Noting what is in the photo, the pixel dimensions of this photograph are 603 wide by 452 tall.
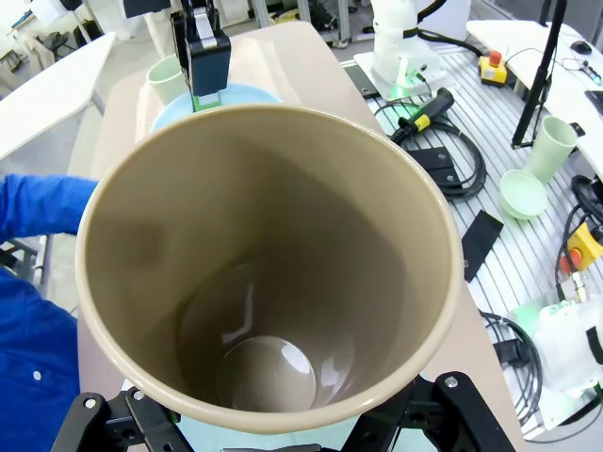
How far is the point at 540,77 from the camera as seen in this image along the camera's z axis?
1.483 feet

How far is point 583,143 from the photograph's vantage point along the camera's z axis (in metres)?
0.610

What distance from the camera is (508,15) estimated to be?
7.459 ft

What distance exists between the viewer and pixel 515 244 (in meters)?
0.584

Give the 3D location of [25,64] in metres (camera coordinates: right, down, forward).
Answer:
(-3.426, -2.158, 3.002)

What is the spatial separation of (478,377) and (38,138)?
333.7cm

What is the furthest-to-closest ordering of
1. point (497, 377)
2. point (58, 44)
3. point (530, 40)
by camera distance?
1. point (58, 44)
2. point (530, 40)
3. point (497, 377)

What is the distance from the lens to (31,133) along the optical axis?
0.851 metres

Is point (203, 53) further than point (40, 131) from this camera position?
No

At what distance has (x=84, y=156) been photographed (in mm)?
2062

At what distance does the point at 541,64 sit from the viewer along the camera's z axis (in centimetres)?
43.6

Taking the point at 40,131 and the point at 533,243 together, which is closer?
the point at 533,243

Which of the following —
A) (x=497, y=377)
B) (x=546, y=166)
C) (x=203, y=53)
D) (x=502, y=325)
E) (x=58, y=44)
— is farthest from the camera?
(x=58, y=44)

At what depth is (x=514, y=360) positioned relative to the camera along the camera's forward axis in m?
0.454

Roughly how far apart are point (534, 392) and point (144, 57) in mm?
3448

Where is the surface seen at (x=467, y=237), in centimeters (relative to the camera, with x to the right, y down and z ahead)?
(32.9, 0.8, 59.3)

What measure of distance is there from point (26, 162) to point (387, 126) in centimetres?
284.4

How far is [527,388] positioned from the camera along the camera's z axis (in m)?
0.430

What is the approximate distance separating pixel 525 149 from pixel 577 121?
0.198 m

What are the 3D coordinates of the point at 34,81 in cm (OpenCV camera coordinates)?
(-114.0, -66.7, 108.4)

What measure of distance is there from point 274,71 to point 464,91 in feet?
1.735

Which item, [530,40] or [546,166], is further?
[530,40]

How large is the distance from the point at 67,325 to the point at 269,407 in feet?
1.660
